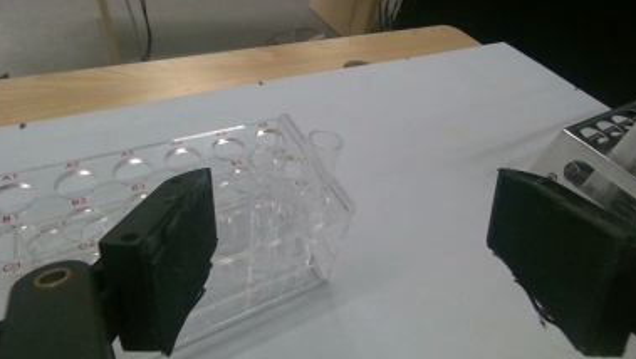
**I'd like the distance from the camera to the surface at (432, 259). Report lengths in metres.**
Depth: 0.254 metres.

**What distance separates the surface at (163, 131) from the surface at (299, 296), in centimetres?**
Estimated: 17.7 centimetres.

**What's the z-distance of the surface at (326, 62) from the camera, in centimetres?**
Roughly 46.1 centimetres.

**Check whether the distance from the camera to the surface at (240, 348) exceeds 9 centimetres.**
Yep

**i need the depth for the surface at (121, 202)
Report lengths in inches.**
6.3 inches from the camera.

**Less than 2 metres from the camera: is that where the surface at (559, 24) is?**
Yep

